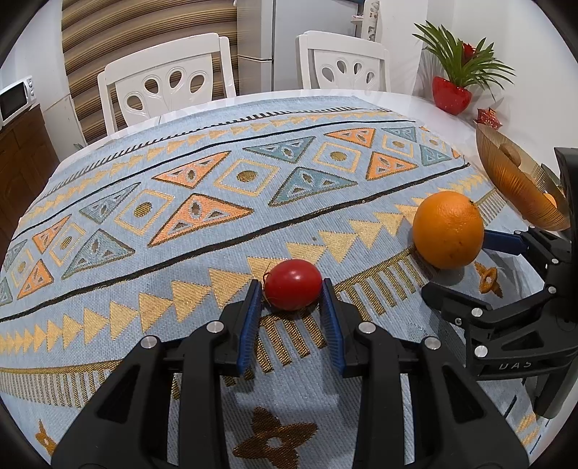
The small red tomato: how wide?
~1.2 inches

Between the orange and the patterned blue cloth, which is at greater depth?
the patterned blue cloth

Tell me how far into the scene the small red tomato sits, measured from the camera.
~4.3 inches

